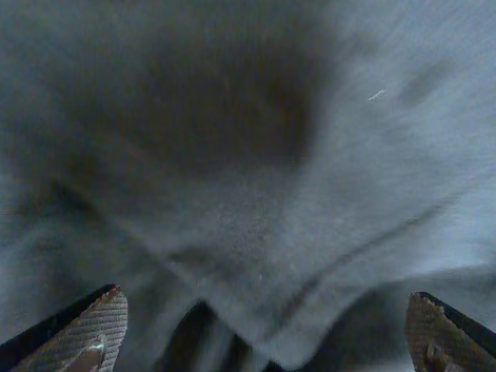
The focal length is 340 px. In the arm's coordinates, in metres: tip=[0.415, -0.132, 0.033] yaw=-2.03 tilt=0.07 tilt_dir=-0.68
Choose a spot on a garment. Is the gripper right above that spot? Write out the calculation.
Garment: at (280, 159)
Going straight down, the gripper lands at: (265, 228)
Error right in the picture ≈ 0.005 m
Error up in the picture ≈ 0.029 m
Picture right, in the arm's axes = (cos(yaw), sin(yaw)) = (cos(-2.03), sin(-2.03)) = (-0.443, -0.896)
Picture up, in the arm's axes = (-sin(yaw), cos(yaw)) = (0.896, -0.443)
Move = error right · picture right + error up · picture up = 0.005 · (-0.443, -0.896) + 0.029 · (0.896, -0.443) = (0.024, -0.017) m
New position = tip + move = (0.415, -0.132) + (0.024, -0.017) = (0.439, -0.149) m
Distance to move = √(0.024² + (-0.017)²) = 0.029 m
Lined up (within 0.02 m)? 0.029 ≥ 0.02, so no
